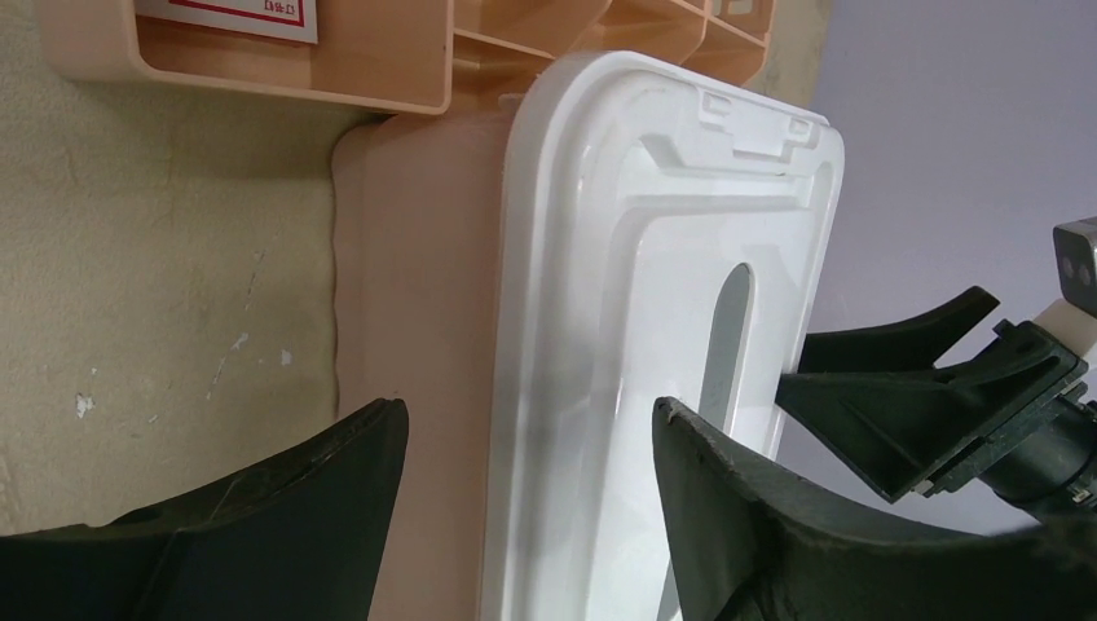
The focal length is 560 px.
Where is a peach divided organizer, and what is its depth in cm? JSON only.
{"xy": [409, 54], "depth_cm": 17.8}
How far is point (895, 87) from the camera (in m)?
0.62
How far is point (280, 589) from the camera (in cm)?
8.0
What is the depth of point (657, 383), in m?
0.19
